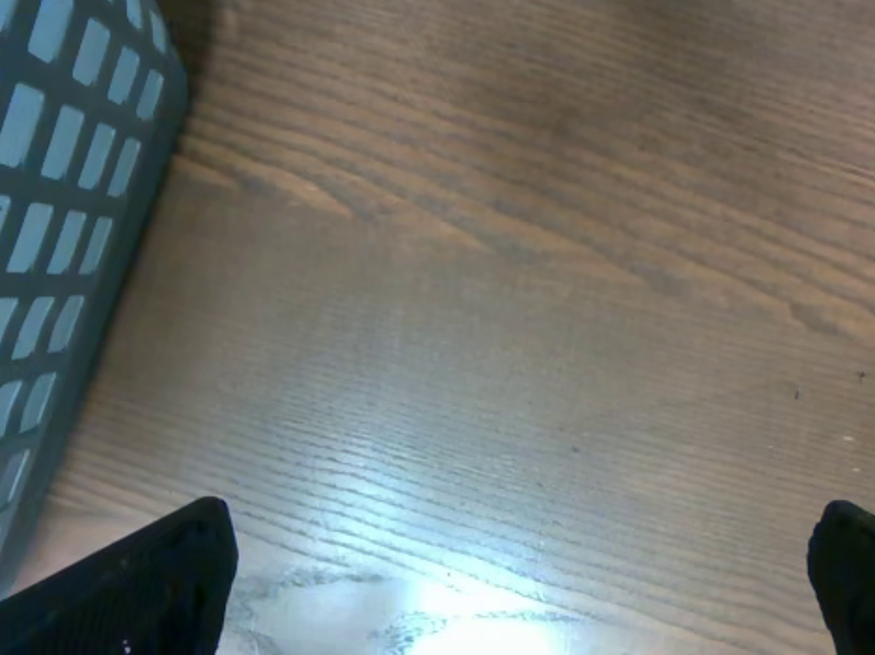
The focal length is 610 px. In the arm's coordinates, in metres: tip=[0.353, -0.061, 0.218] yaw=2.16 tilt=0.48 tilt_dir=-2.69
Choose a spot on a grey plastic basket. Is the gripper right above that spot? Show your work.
Grey plastic basket: at (53, 88)
Going straight down, the gripper lands at: (486, 390)
Offset right in the image ≈ -0.150 m
Offset up in the image ≈ 0.112 m
Image right, in the arm's axes = (cos(yaw), sin(yaw)) = (cos(2.16), sin(2.16)) = (-0.556, 0.831)
Image up, in the arm's axes = (-sin(yaw), cos(yaw)) = (-0.831, -0.556)
Move = offset right × image right + offset up × image up = -0.150 × (-0.556, 0.831) + 0.112 × (-0.831, -0.556) = (-0.010, -0.187) m
Target = tip + move = (0.353, -0.061) + (-0.010, -0.187) = (0.343, -0.248) m
Distance to move = √((-0.010)² + (-0.187)²) = 0.187 m
Lined up (within 0.02 m)? 0.187 ≥ 0.02, so no
